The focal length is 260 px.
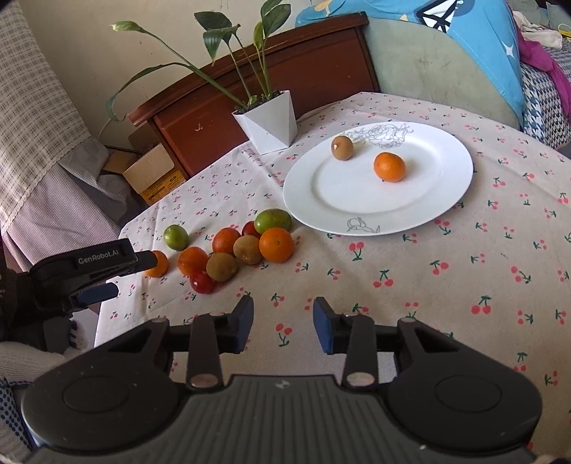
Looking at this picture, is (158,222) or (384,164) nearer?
(384,164)

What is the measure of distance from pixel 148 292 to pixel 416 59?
54.6 cm

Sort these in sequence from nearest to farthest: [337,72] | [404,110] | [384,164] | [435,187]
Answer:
[435,187], [384,164], [404,110], [337,72]

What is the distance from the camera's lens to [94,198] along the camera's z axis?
48.3 cm

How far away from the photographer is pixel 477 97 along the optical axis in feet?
0.902

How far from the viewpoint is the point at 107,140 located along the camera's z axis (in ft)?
2.293

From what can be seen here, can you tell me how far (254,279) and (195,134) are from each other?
1.088ft

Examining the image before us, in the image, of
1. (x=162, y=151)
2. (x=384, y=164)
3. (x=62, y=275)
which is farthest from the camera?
(x=162, y=151)

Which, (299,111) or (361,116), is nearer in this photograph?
(361,116)

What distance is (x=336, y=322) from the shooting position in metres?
0.098

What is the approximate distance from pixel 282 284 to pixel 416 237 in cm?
11.4

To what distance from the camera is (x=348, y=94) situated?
0.477 metres

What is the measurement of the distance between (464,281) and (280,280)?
0.144m

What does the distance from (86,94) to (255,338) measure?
35.92 inches

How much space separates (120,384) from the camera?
0.048 meters

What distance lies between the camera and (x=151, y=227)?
1.290ft

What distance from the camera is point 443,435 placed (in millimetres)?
34

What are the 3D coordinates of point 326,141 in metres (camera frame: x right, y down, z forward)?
(0.059, -0.128, 0.328)

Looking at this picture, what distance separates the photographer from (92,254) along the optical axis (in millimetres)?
146

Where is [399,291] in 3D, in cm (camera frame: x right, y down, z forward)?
(8.1, 3.5, 16.9)

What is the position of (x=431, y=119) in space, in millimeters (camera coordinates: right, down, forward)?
(207, -166, 297)

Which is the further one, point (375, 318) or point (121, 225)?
point (121, 225)

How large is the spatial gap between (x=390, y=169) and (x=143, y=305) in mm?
290
